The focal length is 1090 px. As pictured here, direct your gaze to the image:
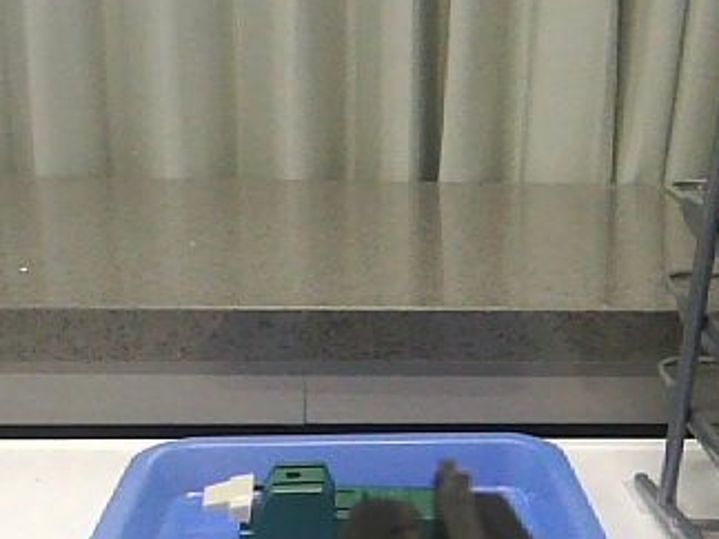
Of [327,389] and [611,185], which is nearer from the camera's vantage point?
[327,389]

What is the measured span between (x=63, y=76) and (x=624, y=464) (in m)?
0.904

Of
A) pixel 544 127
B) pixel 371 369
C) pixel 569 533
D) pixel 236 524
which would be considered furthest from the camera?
pixel 544 127

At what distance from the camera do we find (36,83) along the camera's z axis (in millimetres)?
1341

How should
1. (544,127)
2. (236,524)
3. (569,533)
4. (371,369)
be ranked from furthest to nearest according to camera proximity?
1. (544,127)
2. (371,369)
3. (236,524)
4. (569,533)

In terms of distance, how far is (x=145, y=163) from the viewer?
54.03 inches

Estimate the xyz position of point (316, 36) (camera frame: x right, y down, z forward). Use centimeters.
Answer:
(-5.1, -27.7, 131.9)

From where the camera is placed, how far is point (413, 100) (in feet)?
4.340

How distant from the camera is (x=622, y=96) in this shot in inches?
52.07

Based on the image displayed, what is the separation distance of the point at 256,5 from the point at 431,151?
27.3cm

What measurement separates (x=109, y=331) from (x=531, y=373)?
294 millimetres

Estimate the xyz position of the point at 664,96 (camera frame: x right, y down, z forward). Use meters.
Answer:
(0.367, -0.208, 1.300)

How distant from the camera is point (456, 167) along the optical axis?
134.2cm

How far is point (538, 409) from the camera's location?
2.529 feet

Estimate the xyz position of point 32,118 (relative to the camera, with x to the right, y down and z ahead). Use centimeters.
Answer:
(-39.3, -18.1, 135.6)

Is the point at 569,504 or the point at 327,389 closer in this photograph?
the point at 569,504

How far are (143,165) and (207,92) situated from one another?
12.2cm

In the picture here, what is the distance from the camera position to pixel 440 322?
0.751 metres

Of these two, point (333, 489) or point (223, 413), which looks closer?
point (333, 489)

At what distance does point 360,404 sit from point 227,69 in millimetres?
699

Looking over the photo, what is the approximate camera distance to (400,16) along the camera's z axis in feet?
4.257

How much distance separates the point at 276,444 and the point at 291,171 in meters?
0.702

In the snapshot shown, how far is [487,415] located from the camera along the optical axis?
0.774 meters
